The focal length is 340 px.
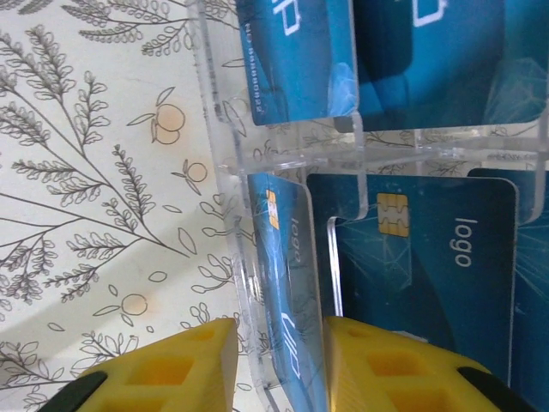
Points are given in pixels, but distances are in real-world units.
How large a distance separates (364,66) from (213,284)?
0.304ft

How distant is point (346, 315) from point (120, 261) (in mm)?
81

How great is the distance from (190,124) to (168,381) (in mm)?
80

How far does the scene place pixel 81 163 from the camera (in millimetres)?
110

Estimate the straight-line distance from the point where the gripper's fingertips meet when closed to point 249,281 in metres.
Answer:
0.042

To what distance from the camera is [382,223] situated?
87 mm

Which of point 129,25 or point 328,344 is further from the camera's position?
point 129,25

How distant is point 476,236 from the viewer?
0.071 meters

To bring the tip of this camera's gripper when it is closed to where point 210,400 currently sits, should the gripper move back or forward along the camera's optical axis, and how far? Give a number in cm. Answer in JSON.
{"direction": "back", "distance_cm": 3.3}

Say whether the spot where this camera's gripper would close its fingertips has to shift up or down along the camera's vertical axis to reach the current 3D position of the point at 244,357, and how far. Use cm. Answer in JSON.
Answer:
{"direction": "down", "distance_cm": 2.8}

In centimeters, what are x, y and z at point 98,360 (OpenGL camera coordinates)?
(-6.8, -5.9, -12.6)

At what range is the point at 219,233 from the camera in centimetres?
12.6

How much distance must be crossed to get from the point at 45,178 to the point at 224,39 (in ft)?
0.247

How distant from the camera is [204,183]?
0.121m

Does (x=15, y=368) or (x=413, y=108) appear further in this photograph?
(x=15, y=368)

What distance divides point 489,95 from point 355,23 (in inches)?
1.54

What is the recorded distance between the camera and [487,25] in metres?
0.061

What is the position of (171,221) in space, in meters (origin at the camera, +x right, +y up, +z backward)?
(-0.038, -0.006, -0.121)

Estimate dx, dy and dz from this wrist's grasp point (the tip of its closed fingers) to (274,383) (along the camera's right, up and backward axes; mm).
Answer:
(-2, -41, -51)

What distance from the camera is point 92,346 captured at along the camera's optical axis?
0.407 feet

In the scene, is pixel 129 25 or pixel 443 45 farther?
pixel 129 25

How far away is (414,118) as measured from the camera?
0.255 ft

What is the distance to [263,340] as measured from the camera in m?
0.139

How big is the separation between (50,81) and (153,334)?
0.095 m

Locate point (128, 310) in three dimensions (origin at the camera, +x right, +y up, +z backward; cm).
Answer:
(-5.6, -3.9, -12.4)
